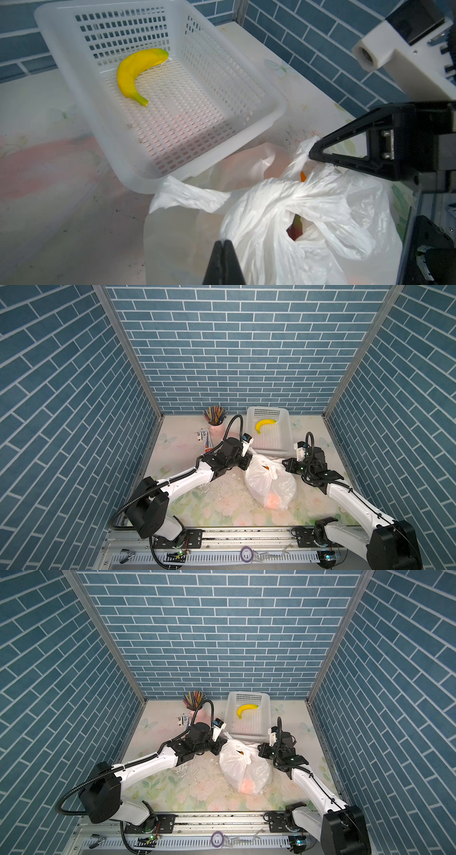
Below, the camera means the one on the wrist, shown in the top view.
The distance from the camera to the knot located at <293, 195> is 132mm.
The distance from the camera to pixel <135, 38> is 344mm.
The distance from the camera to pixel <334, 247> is 142mm.
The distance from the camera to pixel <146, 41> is 358mm.
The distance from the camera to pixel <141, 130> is 299mm.
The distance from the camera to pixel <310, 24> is 489mm.
